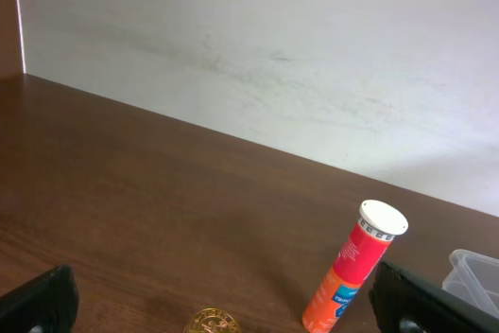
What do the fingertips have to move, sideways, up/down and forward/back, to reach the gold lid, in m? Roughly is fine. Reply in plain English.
0.01 metres to the left, 0.16 metres down and 0.11 metres forward in the hand's frame.

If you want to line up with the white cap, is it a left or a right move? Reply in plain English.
Easy: right.

